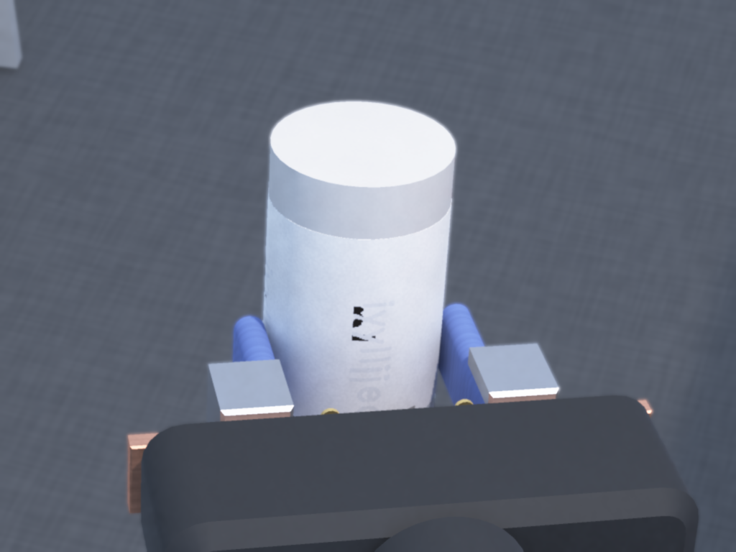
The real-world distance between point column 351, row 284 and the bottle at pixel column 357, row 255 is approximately 0.9 centimetres.
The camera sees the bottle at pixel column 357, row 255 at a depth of 61.9 centimetres.
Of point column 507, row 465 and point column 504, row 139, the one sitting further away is point column 504, row 139.
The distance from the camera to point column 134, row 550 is 168.6 centimetres.
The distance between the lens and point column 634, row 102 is 199.6 centimetres.
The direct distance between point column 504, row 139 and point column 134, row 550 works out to 49.2 centimetres.
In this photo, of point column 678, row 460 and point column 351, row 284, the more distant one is point column 678, row 460.
